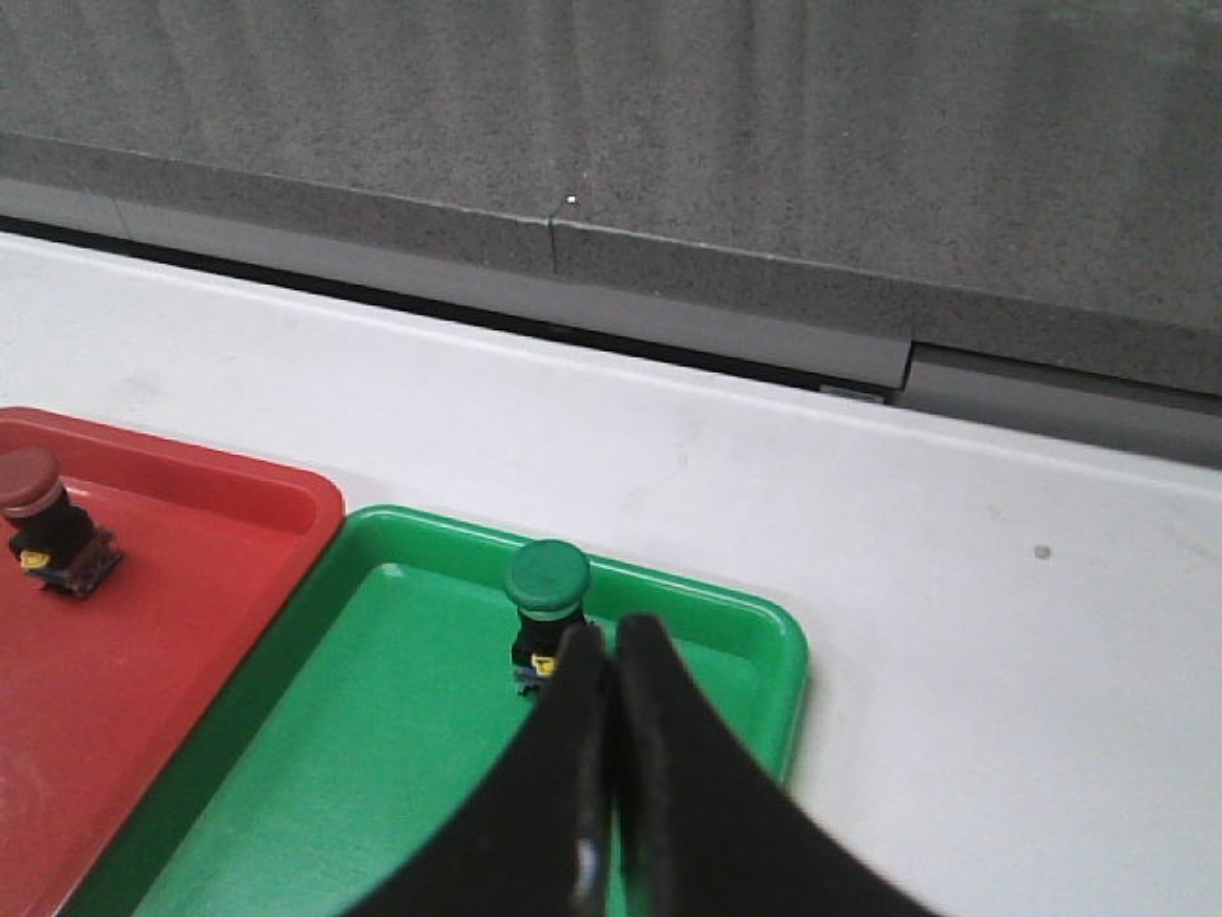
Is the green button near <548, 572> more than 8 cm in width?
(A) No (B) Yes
(A)
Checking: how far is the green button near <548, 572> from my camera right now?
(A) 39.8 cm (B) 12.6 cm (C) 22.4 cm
(A)
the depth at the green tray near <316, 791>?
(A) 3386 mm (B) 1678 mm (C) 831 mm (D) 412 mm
(D)
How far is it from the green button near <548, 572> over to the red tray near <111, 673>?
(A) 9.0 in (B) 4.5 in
(A)
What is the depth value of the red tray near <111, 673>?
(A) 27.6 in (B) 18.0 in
(B)
